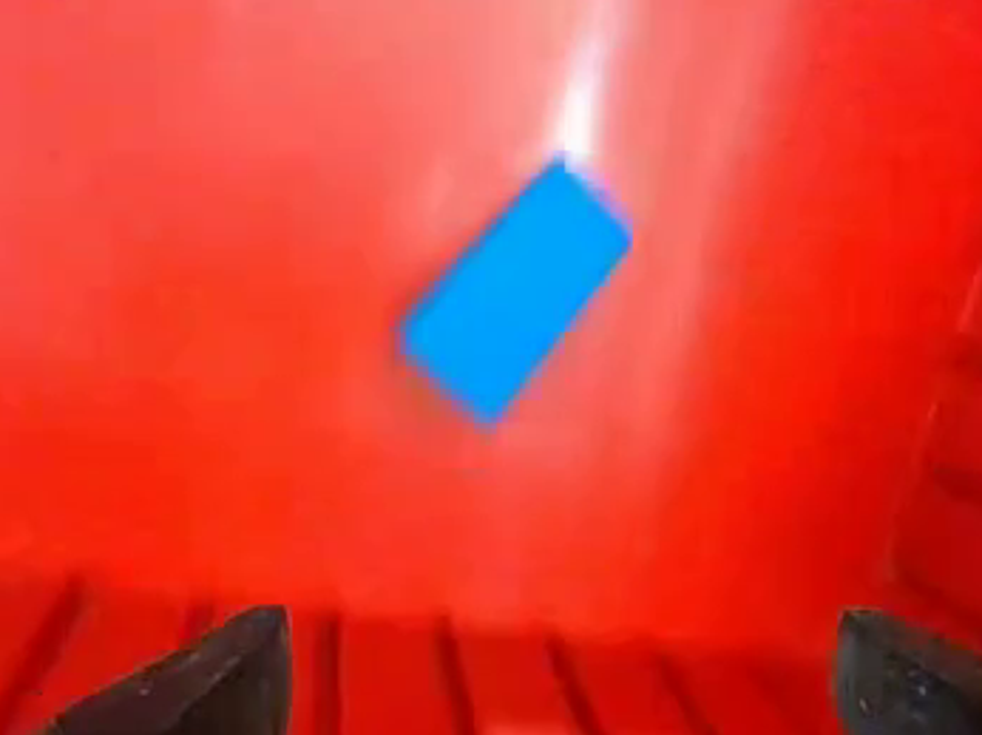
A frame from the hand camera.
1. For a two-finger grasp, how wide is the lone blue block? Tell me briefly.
Somewhere near 1.3 in.
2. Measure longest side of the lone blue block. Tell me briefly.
2.5 in end to end.
